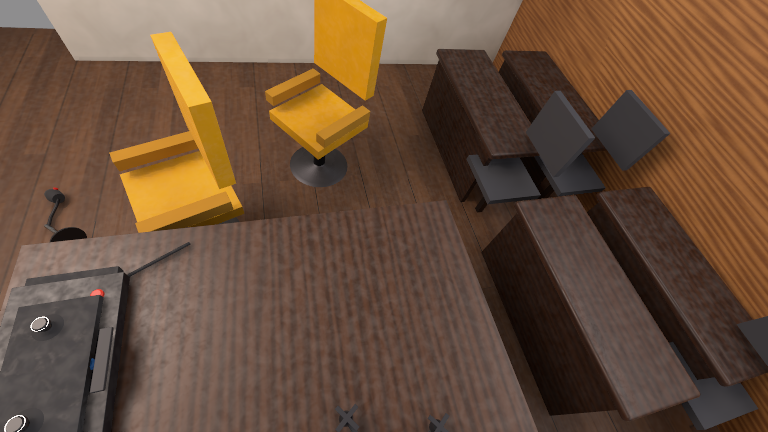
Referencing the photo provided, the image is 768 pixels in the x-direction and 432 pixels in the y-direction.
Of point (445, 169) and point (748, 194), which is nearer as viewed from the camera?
point (748, 194)

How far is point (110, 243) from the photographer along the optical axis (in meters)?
1.570

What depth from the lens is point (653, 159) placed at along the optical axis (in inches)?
102.45

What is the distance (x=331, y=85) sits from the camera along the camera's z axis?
3625 millimetres

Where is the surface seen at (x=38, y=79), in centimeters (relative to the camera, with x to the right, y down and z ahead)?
(-301.8, -119.2, 299.3)

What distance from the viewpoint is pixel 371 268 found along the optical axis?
172.8 centimetres

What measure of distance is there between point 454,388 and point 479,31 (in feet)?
12.619

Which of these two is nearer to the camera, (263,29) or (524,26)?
(263,29)

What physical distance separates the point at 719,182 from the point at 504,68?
6.400ft

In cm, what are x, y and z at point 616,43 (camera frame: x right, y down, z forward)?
(188.6, -139.9, 278.0)

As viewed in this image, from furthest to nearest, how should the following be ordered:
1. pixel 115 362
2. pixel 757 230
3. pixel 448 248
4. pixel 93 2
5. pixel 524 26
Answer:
pixel 524 26
pixel 93 2
pixel 757 230
pixel 448 248
pixel 115 362

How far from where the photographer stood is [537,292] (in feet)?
7.287

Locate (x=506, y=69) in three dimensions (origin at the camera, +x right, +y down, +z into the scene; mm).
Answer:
(1193, -1427, 3338)

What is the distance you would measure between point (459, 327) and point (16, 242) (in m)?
2.854

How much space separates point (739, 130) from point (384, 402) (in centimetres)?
262.2

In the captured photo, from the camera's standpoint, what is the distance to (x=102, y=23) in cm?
298.9

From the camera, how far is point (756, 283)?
210.1 cm

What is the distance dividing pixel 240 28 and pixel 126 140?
147.2 centimetres

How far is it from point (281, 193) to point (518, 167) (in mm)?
1916

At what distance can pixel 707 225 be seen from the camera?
2313mm

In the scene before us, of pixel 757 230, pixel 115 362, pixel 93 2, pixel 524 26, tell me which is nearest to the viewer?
pixel 115 362

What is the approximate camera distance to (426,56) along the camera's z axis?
4.047 m

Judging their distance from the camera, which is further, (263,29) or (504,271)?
(263,29)
